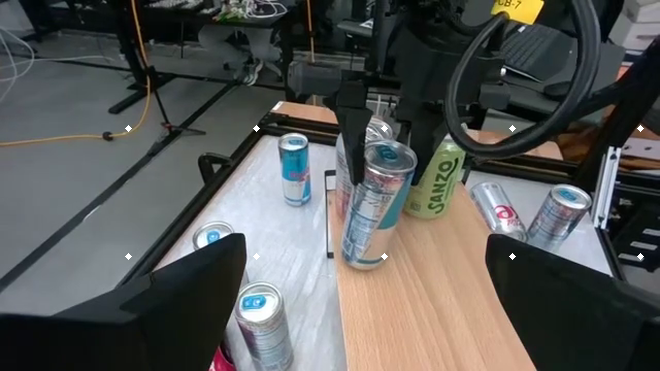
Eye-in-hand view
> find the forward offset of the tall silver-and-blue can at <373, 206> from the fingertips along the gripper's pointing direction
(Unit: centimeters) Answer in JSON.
{"result_cm": 18.5}
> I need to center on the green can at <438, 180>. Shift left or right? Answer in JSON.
{"result": "right"}
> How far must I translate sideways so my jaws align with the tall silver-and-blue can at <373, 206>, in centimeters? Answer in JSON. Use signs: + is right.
{"right_cm": 2.7}
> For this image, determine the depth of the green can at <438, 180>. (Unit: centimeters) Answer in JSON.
{"result_cm": 37.7}
